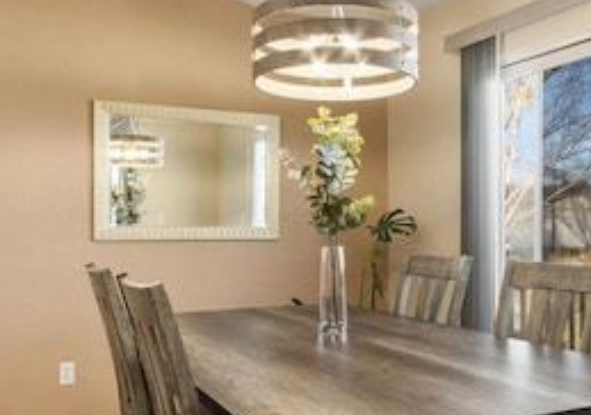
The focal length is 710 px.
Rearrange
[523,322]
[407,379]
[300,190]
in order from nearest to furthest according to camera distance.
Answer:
[407,379], [523,322], [300,190]

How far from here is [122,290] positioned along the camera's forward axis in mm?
1915

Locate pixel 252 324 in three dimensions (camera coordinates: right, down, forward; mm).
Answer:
(-157, 453, 2703)

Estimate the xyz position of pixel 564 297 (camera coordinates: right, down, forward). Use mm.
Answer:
(902, 301, 2271)

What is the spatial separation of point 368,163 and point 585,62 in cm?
170

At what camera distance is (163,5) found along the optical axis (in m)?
4.19

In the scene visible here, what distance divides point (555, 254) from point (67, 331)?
2575 mm

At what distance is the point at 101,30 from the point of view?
4.05 meters

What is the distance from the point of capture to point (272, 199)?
437 cm

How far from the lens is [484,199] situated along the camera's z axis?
371 centimetres

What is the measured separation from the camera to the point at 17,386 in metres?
3.75

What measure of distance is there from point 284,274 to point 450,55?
1.63m

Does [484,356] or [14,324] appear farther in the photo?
[14,324]

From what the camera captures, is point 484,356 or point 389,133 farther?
point 389,133

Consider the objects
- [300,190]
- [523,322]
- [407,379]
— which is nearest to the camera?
[407,379]

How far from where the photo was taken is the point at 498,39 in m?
3.63

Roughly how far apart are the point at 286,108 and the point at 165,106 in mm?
747

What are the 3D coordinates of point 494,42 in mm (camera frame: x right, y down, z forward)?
(1034, -847, 3650)

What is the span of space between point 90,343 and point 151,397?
2.04 meters

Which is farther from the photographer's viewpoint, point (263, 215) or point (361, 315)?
point (263, 215)

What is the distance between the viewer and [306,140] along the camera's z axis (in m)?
4.49

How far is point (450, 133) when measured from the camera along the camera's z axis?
4064 mm

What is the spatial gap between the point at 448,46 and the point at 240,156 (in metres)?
1.36
